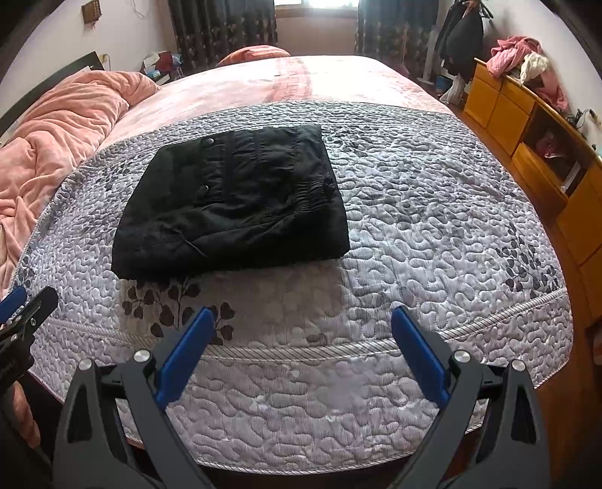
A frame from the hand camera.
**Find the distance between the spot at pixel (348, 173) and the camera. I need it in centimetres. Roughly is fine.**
37 centimeters.

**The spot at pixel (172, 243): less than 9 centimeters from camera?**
No.

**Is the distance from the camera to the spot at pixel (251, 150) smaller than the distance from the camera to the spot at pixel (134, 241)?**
No.

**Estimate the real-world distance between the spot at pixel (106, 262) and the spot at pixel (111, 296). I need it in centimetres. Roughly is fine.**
7 centimeters.

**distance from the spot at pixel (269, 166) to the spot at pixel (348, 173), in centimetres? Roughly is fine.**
16 centimeters.

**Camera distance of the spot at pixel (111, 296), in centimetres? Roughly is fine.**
27 centimeters.

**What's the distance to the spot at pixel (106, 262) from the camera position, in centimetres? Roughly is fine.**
30 centimeters.

